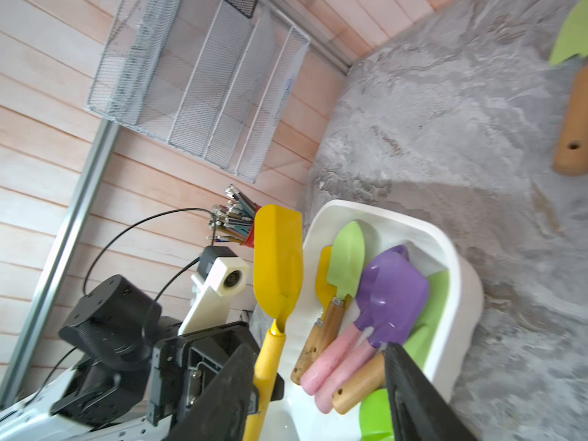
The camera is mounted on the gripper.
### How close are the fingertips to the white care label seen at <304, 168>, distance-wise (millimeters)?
white care label not visible

### how much distance between gripper fingers and the white storage box seen at <459, 259>
Give it in millimeters.
130

### At which pixel can you see a yellow shovel, and how far away, in millimeters?
<279, 259>, 191 millimetres

